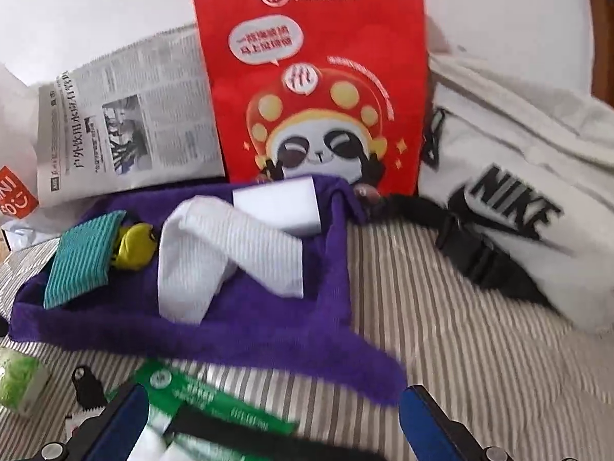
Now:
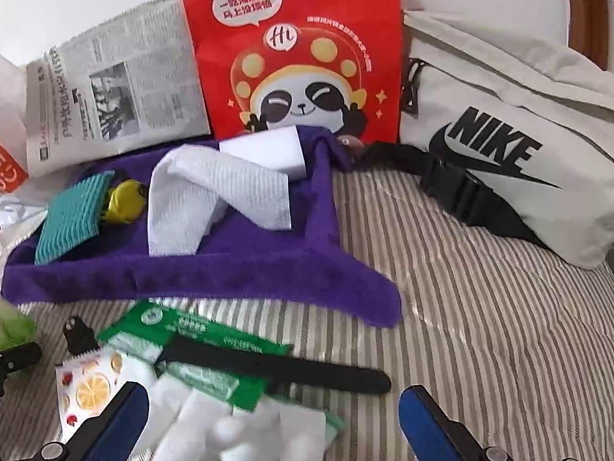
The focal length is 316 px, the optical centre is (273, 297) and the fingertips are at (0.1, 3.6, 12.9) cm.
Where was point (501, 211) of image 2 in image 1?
[515, 275]
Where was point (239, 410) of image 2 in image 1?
out of view
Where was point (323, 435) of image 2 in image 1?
out of view
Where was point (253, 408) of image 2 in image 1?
out of view
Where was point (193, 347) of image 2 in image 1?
[201, 420]
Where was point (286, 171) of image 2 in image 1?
[300, 232]
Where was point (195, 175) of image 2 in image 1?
[206, 235]
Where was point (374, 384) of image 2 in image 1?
out of view
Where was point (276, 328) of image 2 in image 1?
[283, 402]
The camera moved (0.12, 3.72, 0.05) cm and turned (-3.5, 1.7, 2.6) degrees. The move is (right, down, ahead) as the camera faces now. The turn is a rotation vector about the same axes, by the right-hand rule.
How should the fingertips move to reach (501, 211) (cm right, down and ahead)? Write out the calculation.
Same point in image 1: (515, 275)
Lens distortion: too large to triangulate
Depth by eye ≈ 23.1 cm
Right of the camera ≈ 21.3 cm
Down from the camera ≈ -8.1 cm
From the fingertips = (right, down, depth) - fingertips = (21.3, -8.1, 23.1) - (0.1, 3.6, 12.9) = (21.2, -11.7, 10.2) cm
Is that point where the fingertips would close? no
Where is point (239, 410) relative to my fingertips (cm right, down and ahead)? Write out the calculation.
Same point in image 1: out of view, so can't triangulate
Depth by eye ≈ 15.3 cm
Right of the camera ≈ -1.7 cm
Down from the camera ≈ 5.7 cm
From the fingertips = (right, down, depth) - fingertips = (-1.7, 5.7, 15.3) - (0.1, 3.6, 12.9) = (-1.8, 2.1, 2.4) cm
Is that point where the fingertips would close? no
